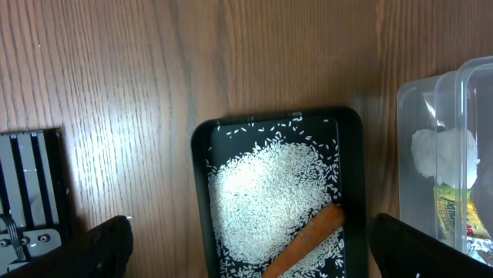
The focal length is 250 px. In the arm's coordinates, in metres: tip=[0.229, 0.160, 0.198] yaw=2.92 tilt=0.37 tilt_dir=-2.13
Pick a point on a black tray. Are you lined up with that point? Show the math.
Black tray: pixel (344, 123)
Where the gripper would land: (224, 149)
Error right in the picture ≈ 0.143 m
Error up in the picture ≈ 0.032 m
Picture right, in the arm's axes = (cos(yaw), sin(yaw)) = (cos(2.92), sin(2.92)) = (-0.976, 0.220)
Picture up, in the arm's axes = (-sin(yaw), cos(yaw)) = (-0.220, -0.976)
Move = error right × picture right + error up × picture up = 0.143 × (-0.976, 0.220) + 0.032 × (-0.220, -0.976) = (-0.147, 0.000) m
Target = tip + move = (0.229, 0.160) + (-0.147, 0.000) = (0.082, 0.160) m
Distance to move = √((-0.147)² + 0.000²) = 0.147 m
Lined up (within 0.02 m)? 0.147 ≥ 0.02, so no
